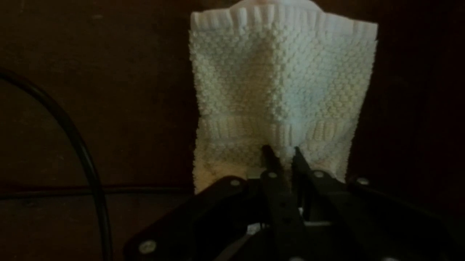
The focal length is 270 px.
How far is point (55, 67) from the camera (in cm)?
16.1
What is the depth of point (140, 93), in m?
0.17
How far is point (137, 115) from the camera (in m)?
0.17
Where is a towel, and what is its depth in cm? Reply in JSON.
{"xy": [283, 83], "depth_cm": 14.7}
